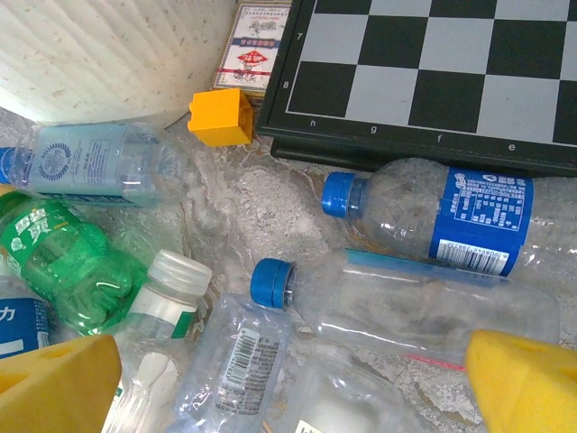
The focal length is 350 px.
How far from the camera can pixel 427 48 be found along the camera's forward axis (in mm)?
227

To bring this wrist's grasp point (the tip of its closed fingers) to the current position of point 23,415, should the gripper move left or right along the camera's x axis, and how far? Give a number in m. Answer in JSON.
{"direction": "left", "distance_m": 0.049}

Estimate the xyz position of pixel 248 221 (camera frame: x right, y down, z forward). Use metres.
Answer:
(-0.032, 0.003, 0.270)

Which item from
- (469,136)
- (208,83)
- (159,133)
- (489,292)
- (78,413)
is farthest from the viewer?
(208,83)

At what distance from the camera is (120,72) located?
0.233 meters

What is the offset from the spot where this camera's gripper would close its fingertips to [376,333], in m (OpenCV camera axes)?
(0.044, 0.025, 0.088)

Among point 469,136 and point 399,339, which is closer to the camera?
point 399,339

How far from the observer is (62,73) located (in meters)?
0.215

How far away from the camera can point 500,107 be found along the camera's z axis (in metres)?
0.207

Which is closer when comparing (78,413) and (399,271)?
(78,413)

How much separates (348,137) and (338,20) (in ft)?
0.299

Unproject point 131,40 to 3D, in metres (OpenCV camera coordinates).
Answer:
(-0.100, -0.112, 0.220)

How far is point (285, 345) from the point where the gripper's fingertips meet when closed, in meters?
0.129

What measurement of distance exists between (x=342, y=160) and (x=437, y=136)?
0.067m

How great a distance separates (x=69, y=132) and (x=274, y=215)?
0.163 meters

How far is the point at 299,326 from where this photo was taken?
24.3 cm

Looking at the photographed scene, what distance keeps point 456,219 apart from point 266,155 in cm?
15.2

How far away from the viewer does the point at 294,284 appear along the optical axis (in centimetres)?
21.2

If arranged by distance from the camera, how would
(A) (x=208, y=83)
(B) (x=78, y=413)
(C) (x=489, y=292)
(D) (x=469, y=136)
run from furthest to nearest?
(A) (x=208, y=83)
(D) (x=469, y=136)
(C) (x=489, y=292)
(B) (x=78, y=413)

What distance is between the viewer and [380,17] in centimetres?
24.0

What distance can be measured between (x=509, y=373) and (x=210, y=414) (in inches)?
6.38

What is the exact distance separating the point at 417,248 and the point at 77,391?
6.79 inches

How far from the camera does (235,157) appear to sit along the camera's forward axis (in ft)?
0.937

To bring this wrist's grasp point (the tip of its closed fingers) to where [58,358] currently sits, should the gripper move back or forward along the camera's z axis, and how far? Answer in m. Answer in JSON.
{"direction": "back", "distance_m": 0.018}

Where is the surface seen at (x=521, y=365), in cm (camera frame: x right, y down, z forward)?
(4.8, 3.1, 7.2)

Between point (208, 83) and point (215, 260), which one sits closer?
point (215, 260)

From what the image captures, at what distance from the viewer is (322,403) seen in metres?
0.181
